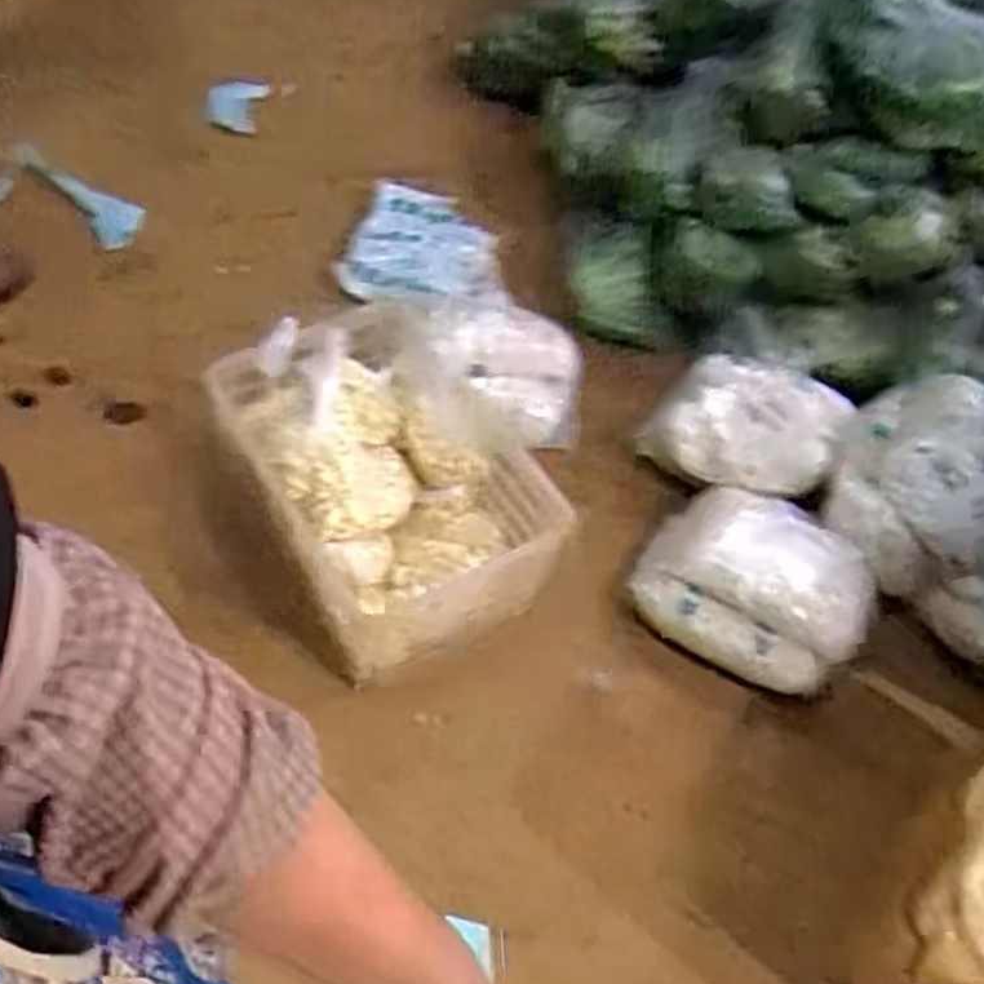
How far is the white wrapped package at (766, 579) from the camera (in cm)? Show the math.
Opposite edges: (653, 533), (859, 650)
Actual size ≈ 34.1 cm
Size in pixels = √((859 − 653)² + (650 − 533)²) = 237 px
Focal length ≈ 950 px
Depth = focal length × actual size / size in pixels = 950 × 34.1 / 237 = 136.7 cm
